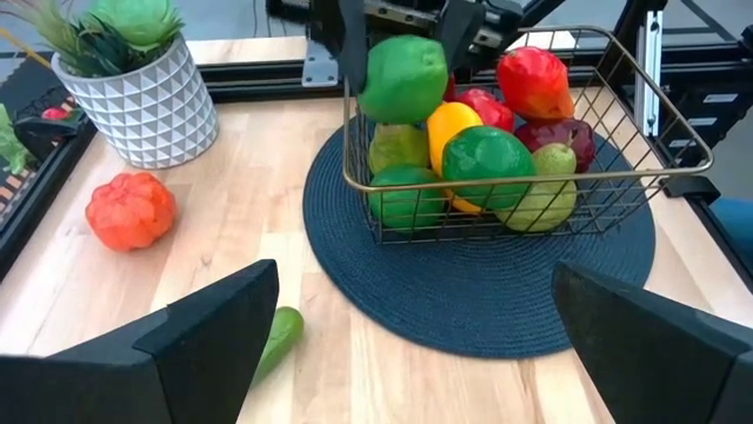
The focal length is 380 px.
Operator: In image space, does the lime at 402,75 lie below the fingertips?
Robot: No.
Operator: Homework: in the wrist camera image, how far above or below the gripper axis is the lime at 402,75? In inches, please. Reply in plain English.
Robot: The TCP, moving up or down in the tool frame to center on the lime at 402,75, needs to go 2.2 inches up.
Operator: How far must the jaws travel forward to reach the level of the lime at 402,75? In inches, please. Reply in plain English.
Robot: Counting only the direction the gripper points, the lime at 402,75 is ahead of the jaw tips by 5.1 inches.
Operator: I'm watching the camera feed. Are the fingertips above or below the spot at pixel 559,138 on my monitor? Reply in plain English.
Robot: The fingertips appear below the spot at pixel 559,138 in the picture.
